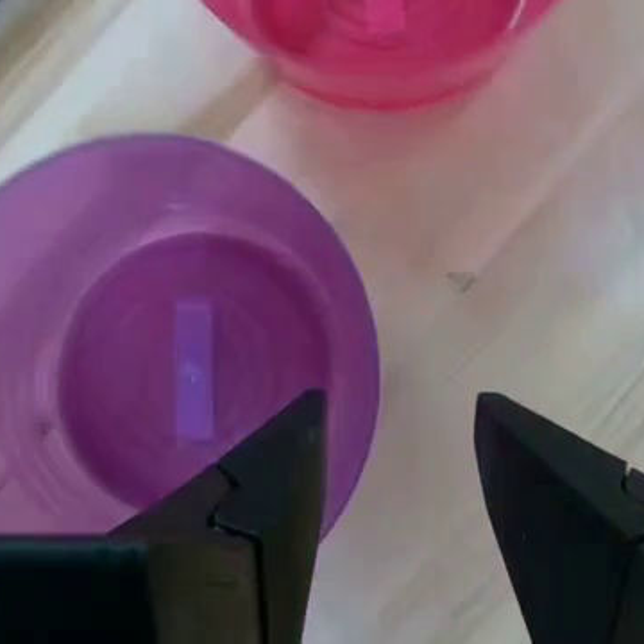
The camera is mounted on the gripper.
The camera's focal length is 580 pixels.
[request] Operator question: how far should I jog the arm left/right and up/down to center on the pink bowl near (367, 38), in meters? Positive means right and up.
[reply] (-0.006, +0.080)
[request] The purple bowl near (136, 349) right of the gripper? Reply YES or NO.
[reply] NO.
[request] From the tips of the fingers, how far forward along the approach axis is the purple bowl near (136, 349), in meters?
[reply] 0.070
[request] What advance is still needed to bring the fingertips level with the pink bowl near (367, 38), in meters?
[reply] 0.114
